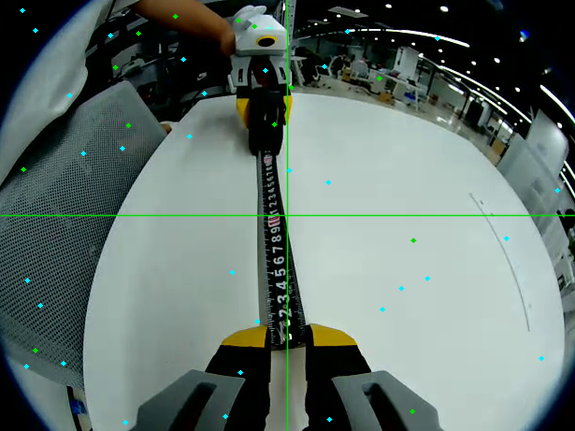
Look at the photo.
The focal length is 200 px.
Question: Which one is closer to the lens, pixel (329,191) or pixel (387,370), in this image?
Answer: pixel (387,370)

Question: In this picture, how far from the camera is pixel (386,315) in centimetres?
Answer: 12.5 cm

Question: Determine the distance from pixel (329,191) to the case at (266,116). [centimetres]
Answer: 13.1 cm

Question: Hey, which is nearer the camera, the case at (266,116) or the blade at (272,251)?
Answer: the blade

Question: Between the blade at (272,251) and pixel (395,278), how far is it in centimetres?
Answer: 10.9 cm

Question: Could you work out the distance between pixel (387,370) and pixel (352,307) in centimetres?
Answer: 6.0 cm

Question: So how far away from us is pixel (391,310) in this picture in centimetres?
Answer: 12.8 cm

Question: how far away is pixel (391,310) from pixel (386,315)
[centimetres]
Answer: 0.7 cm

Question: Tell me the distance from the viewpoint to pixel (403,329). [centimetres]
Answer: 11.7 cm

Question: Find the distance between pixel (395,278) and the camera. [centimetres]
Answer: 14.6 cm

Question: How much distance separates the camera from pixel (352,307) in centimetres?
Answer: 13.1 cm

